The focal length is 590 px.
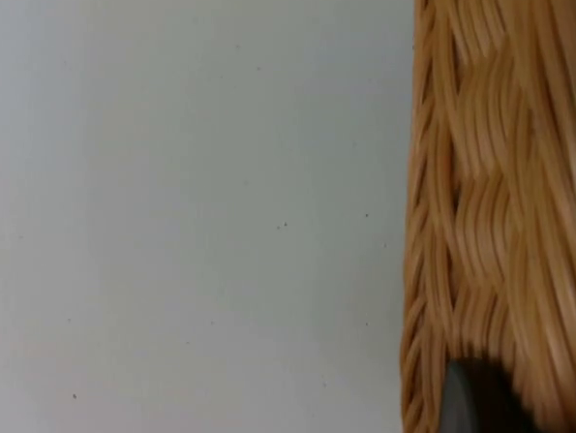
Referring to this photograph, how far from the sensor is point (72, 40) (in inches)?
7.29

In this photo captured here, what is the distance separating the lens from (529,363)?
0.351 ft

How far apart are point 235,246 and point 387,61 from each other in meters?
0.090

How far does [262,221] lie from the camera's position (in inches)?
8.19

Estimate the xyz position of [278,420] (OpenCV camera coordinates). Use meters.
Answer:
(-0.003, 0.073, 0.212)

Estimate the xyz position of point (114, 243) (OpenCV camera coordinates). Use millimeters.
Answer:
(-55, 9, 191)

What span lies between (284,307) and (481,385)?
104 millimetres

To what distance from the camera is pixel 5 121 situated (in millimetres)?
178

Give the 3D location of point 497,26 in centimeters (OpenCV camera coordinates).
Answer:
(4.8, -4.3, 13.8)

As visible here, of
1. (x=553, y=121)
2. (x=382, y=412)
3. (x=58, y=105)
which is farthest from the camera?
(x=382, y=412)

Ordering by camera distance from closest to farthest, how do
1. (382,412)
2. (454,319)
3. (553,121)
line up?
(553,121) → (454,319) → (382,412)

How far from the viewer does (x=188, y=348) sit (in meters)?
0.199

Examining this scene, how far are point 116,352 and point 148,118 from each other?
0.076 meters

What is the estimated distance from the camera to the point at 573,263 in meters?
0.100

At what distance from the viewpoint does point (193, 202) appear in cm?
19.9

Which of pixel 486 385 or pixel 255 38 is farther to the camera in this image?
pixel 255 38

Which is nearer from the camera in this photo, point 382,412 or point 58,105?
point 58,105

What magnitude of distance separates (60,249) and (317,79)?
0.104 meters

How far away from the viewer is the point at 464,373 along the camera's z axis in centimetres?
12.0

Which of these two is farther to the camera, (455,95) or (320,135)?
(320,135)

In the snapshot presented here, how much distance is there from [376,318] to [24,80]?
14.4cm

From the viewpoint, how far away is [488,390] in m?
0.114
